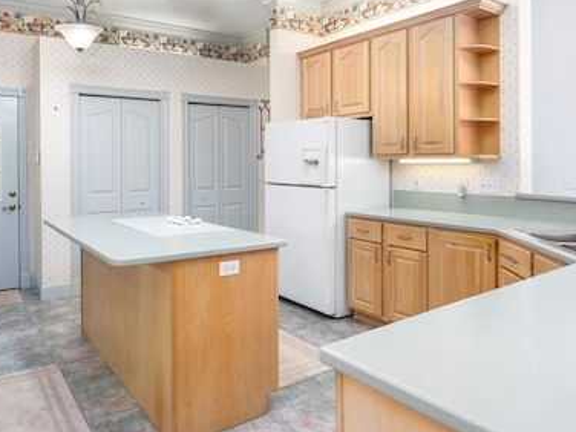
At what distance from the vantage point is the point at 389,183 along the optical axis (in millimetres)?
4210

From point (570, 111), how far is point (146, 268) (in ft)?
11.8

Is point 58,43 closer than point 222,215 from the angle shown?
Yes

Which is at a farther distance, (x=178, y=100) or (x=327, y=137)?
(x=178, y=100)

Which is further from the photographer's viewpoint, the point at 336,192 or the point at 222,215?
the point at 222,215

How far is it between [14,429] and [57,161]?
2666 millimetres

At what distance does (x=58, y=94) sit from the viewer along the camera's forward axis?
4.13m

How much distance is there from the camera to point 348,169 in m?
3.84

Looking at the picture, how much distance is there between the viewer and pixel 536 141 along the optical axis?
4245mm

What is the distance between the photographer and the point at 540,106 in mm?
4175

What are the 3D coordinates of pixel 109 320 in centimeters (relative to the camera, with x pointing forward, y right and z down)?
(282, -110, 64)

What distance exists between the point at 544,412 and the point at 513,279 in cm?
223

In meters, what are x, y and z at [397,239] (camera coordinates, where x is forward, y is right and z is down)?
(3.55, 0.76, 0.15)

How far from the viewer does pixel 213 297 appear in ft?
7.20

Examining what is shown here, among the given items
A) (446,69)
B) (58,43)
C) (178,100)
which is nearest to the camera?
(446,69)

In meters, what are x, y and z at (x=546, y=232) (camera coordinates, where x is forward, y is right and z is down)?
(2.89, 1.42, 0.07)

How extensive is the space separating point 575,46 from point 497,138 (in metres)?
1.20

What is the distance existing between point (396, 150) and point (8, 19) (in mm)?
3840

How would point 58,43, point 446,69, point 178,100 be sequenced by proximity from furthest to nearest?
point 178,100 → point 58,43 → point 446,69

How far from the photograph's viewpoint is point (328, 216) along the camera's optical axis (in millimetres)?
3789

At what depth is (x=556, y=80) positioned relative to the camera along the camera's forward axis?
4.08 meters

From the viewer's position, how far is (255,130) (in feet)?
18.9

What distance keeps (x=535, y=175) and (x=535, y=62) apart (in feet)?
3.15
